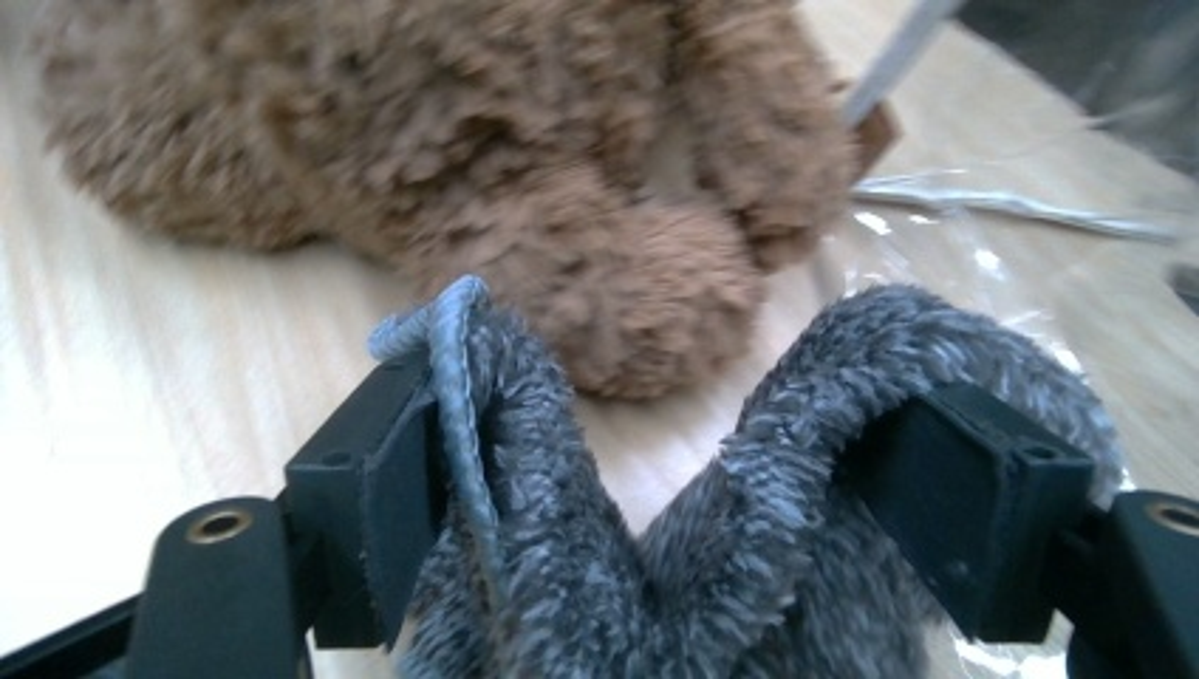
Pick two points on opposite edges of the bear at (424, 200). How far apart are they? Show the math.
True size ≈ 23.3 cm
Edge pixels: (100, 200), (844, 200)
Size in pixels = 844 − 100 = 744 px
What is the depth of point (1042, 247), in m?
0.284
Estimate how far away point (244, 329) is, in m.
0.192
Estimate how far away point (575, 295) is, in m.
0.169
